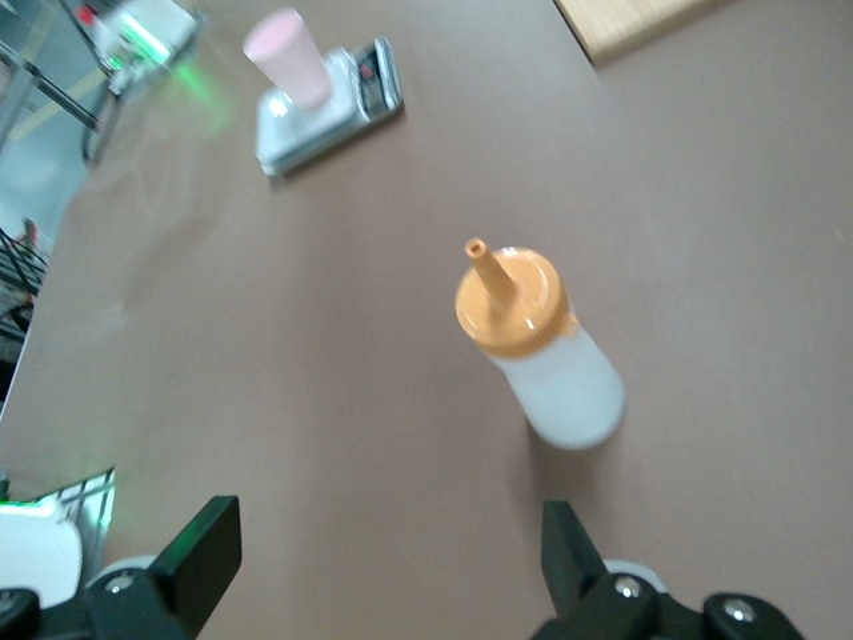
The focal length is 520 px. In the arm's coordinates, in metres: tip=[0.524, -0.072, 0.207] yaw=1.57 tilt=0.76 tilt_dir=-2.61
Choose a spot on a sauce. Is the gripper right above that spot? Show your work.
Sauce: at (541, 351)
Where the gripper would land: (558, 561)
Error right in the picture ~ 0.037 m (as if seen from straight overhead; perspective puts the point's pixel left of the landing spot)
Error up in the picture ~ 0.081 m
Picture right, in the arm's axes = (cos(yaw), sin(yaw)) = (cos(1.57), sin(1.57)) = (0.001, 1.000)
Picture up, in the arm's axes = (-sin(yaw), cos(yaw)) = (-1.000, 0.001)
Move = error right * picture right + error up * picture up = 0.037 * (0.001, 1.000) + 0.081 * (-1.000, 0.001) = (-0.081, 0.037) m
Target = tip + move = (0.524, -0.072) + (-0.081, 0.037) = (0.443, -0.035) m
Distance to move = sqrt((-0.081)**2 + 0.037**2) = 0.089 m
Lined up (within 0.02 m)? 0.089 >= 0.02, so no
